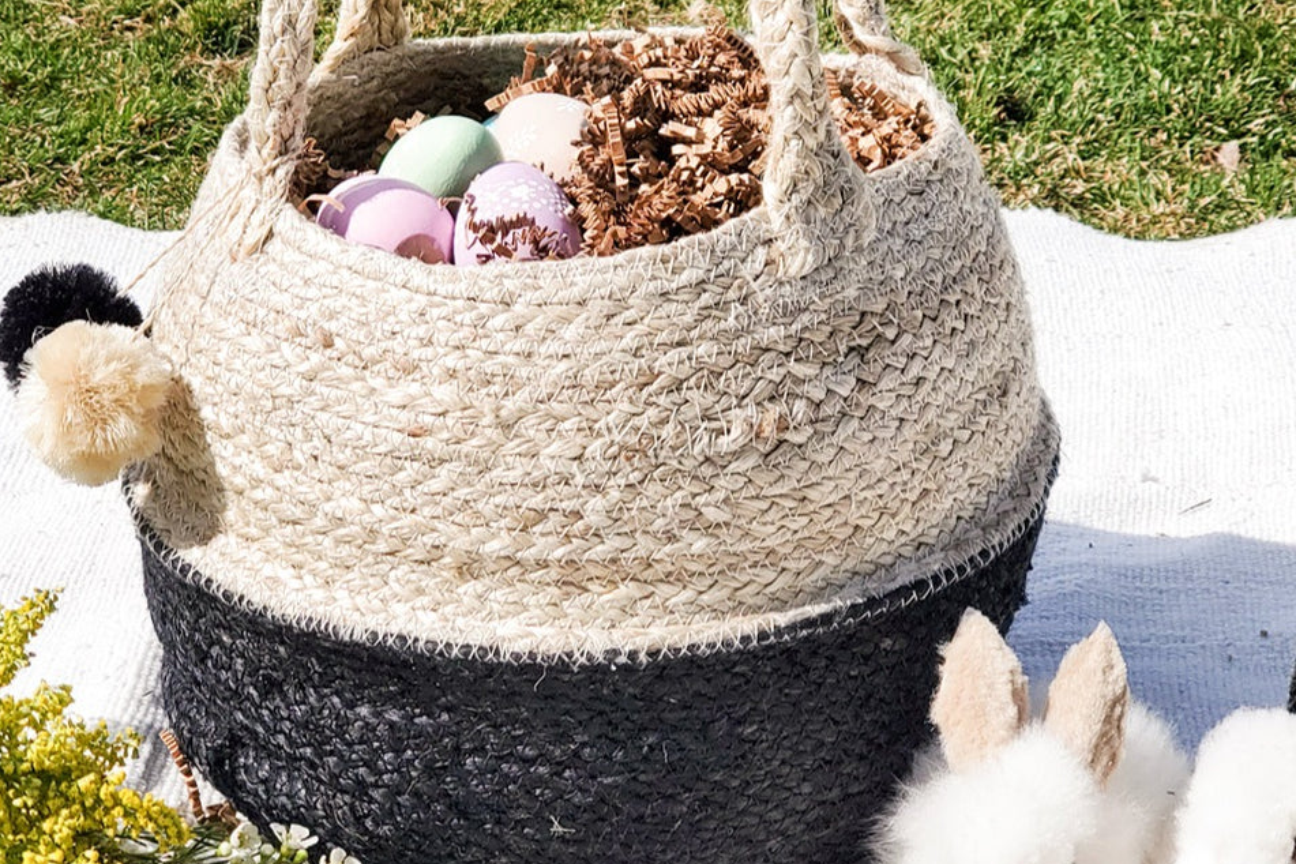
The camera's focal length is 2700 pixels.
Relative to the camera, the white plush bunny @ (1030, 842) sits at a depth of 0.949 m.
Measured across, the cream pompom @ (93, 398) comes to 0.061 m.
